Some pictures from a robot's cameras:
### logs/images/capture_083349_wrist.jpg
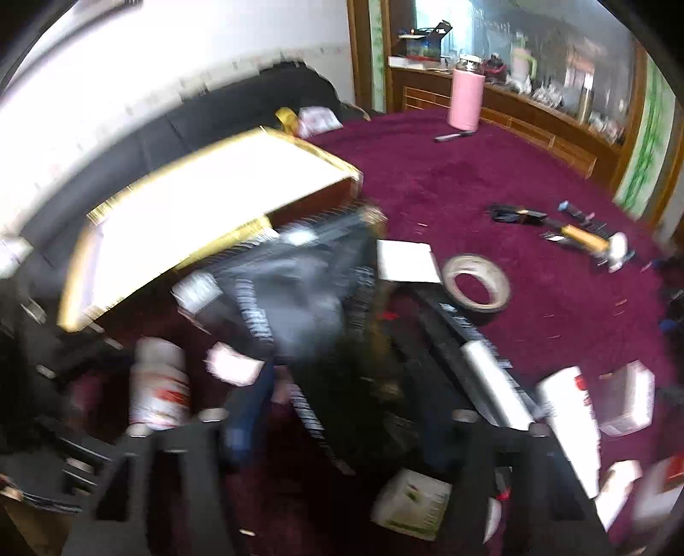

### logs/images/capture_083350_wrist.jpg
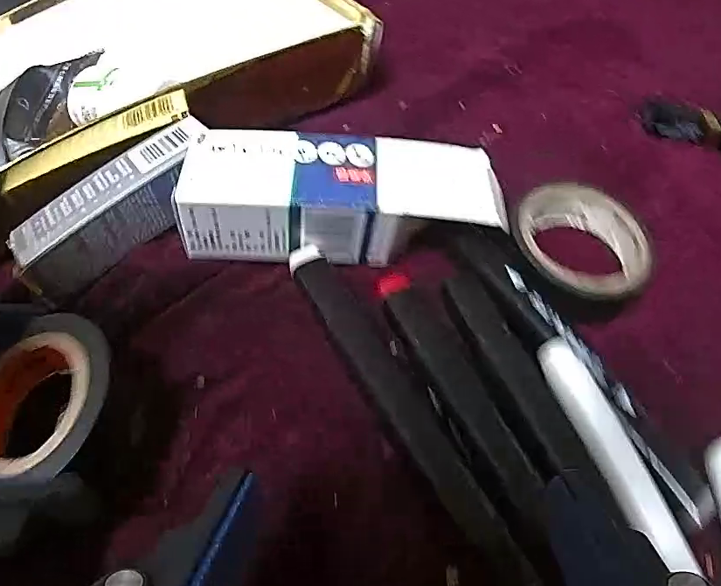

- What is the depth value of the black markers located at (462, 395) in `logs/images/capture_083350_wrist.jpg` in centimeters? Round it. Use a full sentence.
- The distance between the camera and the black markers located at (462, 395) in `logs/images/capture_083350_wrist.jpg` comes out to 15 cm.
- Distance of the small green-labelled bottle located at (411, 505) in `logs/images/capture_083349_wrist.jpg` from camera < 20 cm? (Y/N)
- Y
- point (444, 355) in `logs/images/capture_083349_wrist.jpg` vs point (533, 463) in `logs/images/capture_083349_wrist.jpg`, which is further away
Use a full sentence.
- Between point (444, 355) in `logs/images/capture_083349_wrist.jpg` and point (533, 463) in `logs/images/capture_083349_wrist.jpg`, the greater distance from the camera belongs to point (444, 355) in `logs/images/capture_083349_wrist.jpg`.
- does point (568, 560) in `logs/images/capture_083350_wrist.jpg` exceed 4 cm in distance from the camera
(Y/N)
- Y
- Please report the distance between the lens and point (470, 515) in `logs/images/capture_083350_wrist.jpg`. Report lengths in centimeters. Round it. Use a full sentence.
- The distance from the camera to point (470, 515) in `logs/images/capture_083350_wrist.jpg` is 13 cm.
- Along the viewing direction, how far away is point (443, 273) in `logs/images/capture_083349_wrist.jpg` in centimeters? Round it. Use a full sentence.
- Seen from the camera, point (443, 273) in `logs/images/capture_083349_wrist.jpg` lies at a depth of 18 cm.
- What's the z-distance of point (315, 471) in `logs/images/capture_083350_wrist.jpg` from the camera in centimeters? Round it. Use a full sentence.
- The image puts point (315, 471) in `logs/images/capture_083350_wrist.jpg` at a depth of 15 cm.
